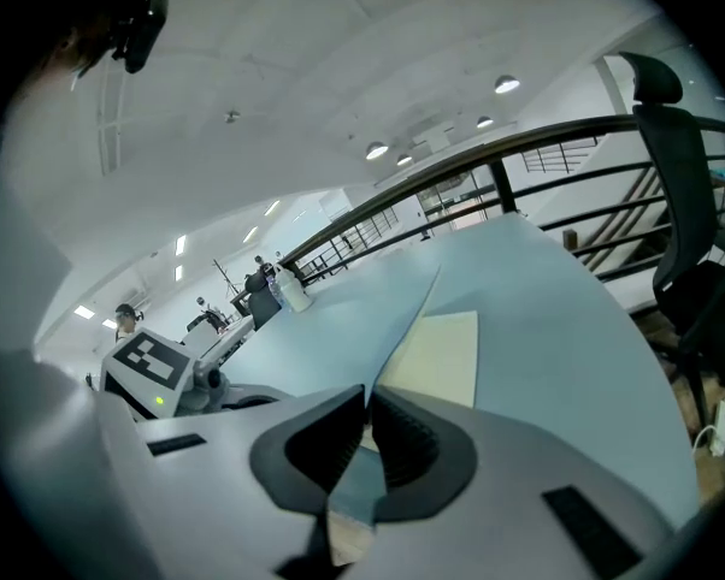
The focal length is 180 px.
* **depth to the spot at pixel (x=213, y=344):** 141.8cm
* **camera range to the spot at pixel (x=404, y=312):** 34.6cm
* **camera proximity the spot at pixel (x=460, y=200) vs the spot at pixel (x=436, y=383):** The spot at pixel (x=436, y=383)
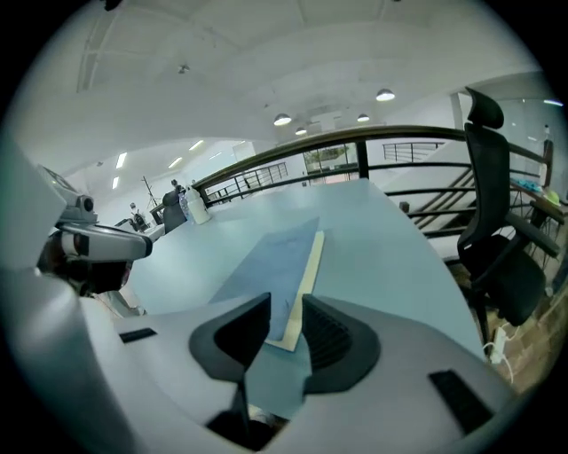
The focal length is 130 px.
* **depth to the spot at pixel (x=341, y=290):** 15.4cm
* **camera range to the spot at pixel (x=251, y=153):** 496.4cm
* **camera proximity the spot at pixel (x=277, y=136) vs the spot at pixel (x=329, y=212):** The spot at pixel (x=329, y=212)
